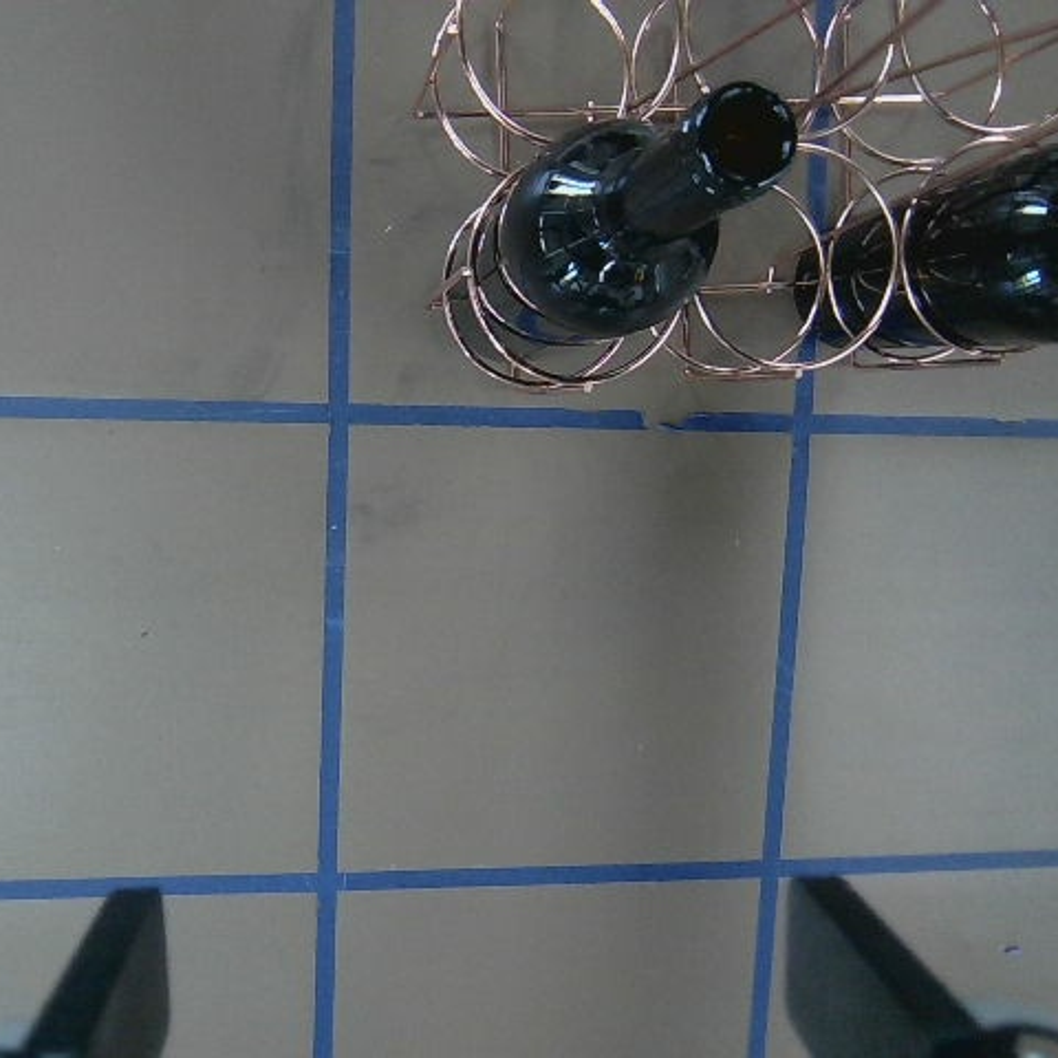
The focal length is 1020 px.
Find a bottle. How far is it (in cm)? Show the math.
Position in the image: (605, 236)
Edges: (552, 145), (711, 261)
Size in pixels = sqrt((711 - 552)^2 + (261 - 145)^2) = 197 px
Actual size ≈ 6.5 cm
Depth = focal length * actual size / size in pixels = 1020 * 6.5 / 197 = 33.7 cm
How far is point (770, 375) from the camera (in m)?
0.425
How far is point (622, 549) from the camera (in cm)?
52.1
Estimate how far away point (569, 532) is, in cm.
51.7
